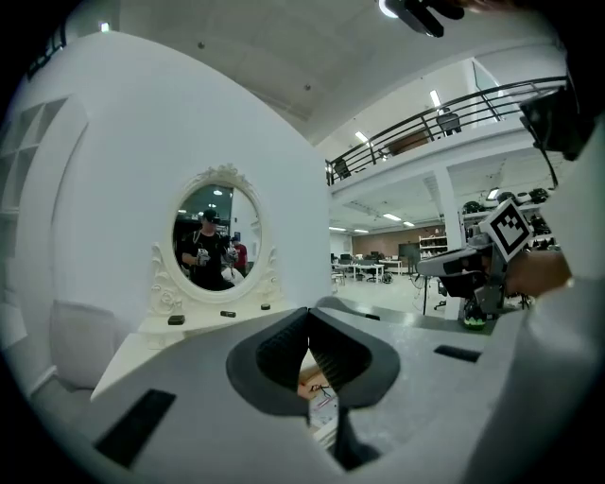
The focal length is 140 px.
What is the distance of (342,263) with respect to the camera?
5.281 m

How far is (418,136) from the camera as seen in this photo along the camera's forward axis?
195.4cm

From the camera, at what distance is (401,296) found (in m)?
3.180

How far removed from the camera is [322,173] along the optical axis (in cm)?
119.2

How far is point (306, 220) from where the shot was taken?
100.7cm

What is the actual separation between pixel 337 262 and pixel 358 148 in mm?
3800

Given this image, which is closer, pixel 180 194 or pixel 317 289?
pixel 180 194

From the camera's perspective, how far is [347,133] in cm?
433.3

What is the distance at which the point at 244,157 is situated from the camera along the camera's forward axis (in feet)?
2.398

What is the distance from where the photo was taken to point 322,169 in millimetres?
1198

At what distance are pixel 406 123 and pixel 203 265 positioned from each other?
3.970 metres

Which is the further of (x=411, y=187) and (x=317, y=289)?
(x=411, y=187)

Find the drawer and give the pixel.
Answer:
(319, 394)

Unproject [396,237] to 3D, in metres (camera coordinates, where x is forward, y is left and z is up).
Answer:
(5.718, -4.155, 0.094)

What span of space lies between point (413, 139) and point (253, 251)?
346.9 cm

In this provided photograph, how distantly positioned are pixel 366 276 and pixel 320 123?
594.9 cm

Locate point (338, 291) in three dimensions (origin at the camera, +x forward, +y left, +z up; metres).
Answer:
(4.142, -1.073, -1.591)

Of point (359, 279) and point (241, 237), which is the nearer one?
point (241, 237)
